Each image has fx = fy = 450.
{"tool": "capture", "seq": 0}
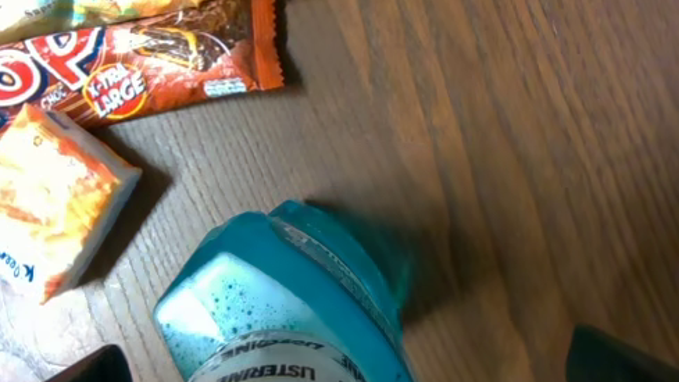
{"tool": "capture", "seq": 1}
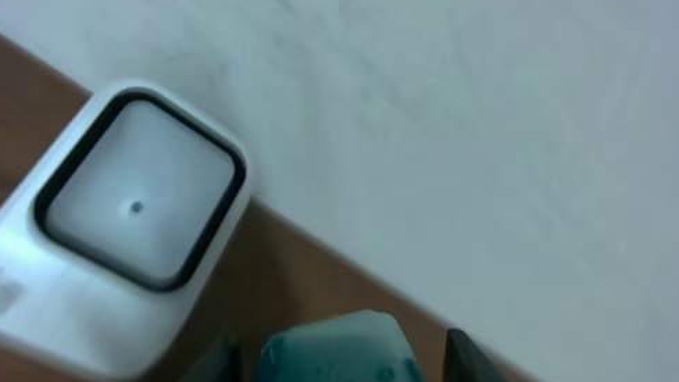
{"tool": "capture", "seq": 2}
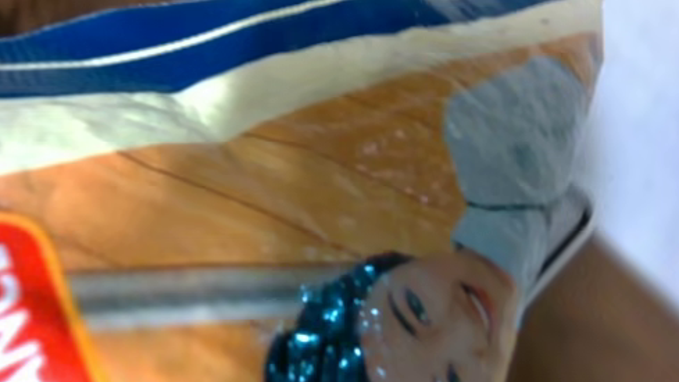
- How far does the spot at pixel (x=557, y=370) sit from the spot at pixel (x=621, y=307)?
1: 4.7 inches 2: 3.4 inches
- 2
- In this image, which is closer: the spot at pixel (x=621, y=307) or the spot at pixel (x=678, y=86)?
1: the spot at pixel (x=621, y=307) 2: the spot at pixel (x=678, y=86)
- 2
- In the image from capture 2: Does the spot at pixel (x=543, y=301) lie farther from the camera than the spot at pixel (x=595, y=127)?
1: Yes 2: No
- 1
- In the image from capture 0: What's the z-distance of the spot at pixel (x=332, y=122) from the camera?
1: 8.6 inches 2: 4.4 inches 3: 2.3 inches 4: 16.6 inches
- 1
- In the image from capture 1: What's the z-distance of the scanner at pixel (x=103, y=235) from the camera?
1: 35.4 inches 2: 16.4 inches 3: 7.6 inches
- 3
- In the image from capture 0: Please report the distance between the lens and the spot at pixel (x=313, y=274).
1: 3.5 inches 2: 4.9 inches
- 1
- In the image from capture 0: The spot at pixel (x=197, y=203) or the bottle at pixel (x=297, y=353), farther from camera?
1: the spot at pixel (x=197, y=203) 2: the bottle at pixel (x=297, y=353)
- 1
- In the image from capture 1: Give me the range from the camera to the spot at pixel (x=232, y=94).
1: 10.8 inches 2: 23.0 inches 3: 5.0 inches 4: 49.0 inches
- 1
